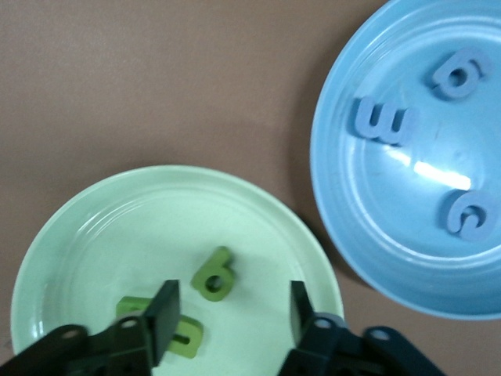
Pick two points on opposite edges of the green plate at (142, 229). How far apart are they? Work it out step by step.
Actual size ≈ 18.1 cm
Opposite edges: (19, 271), (332, 271)
Size in pixels = 332 - 19 = 313 px
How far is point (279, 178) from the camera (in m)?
0.196
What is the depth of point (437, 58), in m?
0.179
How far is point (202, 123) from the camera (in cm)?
19.3
